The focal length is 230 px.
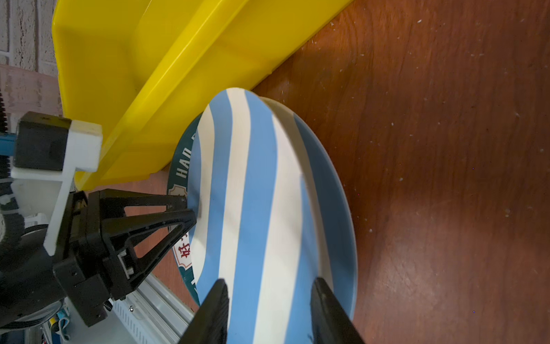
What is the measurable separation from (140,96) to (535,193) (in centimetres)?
25.2

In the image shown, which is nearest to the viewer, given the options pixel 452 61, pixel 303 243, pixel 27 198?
pixel 303 243

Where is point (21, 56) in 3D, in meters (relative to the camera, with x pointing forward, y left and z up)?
(0.526, 0.613, 0.262)

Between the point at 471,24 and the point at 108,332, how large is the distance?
2.274 ft

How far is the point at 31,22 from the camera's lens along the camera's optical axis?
52.8 cm

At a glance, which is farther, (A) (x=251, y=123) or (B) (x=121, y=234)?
(B) (x=121, y=234)

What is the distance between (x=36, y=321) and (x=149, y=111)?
199 mm

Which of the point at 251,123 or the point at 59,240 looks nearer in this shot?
the point at 251,123

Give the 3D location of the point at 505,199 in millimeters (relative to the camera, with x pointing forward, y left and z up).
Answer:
(135, -130, -14)

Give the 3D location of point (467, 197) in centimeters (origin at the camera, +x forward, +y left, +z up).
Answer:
(14.5, -11.6, -1.4)

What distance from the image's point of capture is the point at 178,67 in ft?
0.485

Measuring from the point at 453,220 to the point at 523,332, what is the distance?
0.200 ft

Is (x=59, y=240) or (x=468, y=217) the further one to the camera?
(x=59, y=240)

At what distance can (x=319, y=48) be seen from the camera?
0.191m

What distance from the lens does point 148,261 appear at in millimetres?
232

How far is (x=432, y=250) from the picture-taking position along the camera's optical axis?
157mm

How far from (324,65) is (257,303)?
17.1 cm

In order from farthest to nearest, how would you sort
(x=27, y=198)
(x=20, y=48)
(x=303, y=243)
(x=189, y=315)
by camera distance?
(x=20, y=48)
(x=189, y=315)
(x=27, y=198)
(x=303, y=243)

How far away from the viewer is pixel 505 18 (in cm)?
12.9

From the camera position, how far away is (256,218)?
0.147 m

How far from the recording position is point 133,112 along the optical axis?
0.177 m

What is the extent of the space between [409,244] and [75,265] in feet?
0.814

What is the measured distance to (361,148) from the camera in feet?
0.583
